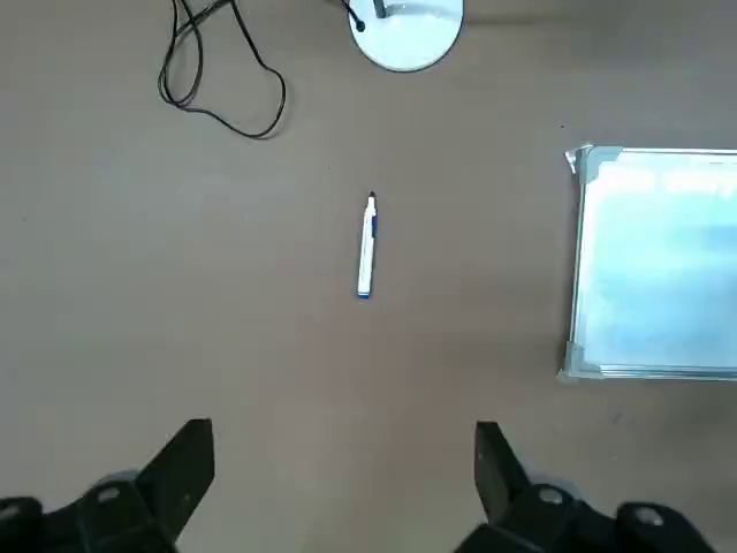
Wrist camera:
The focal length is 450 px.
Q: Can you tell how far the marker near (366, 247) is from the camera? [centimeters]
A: Approximately 58.0cm.
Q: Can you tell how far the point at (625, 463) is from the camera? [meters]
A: Estimated at 0.607m.
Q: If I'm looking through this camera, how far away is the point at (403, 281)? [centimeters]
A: 58.9cm or so.
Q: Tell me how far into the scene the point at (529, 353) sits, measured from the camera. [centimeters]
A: Roughly 59.4cm.
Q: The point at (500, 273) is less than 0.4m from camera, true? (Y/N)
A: N.
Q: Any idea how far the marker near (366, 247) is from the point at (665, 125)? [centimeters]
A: It comes to 40.5cm.
